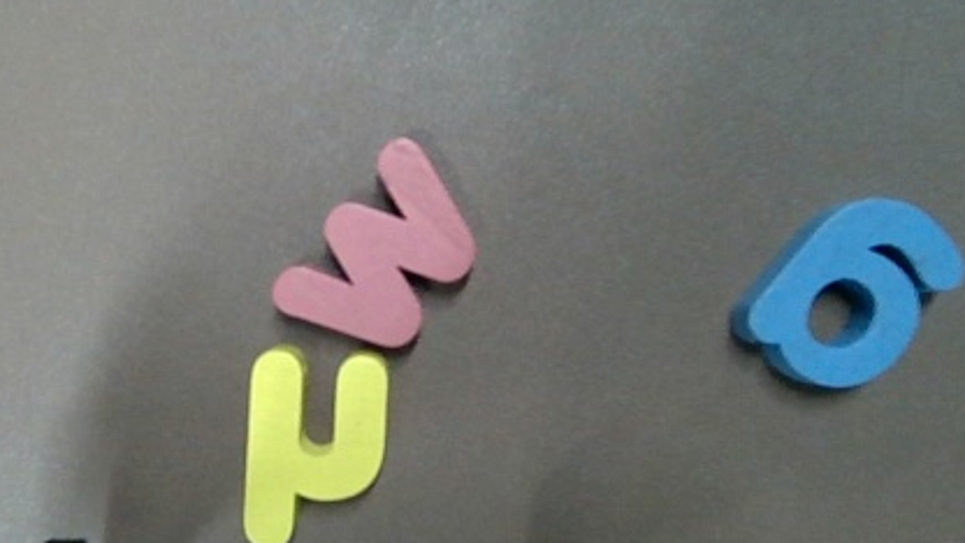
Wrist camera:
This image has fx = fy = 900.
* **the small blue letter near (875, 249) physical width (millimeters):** 34
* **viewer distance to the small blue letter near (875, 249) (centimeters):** 14.8
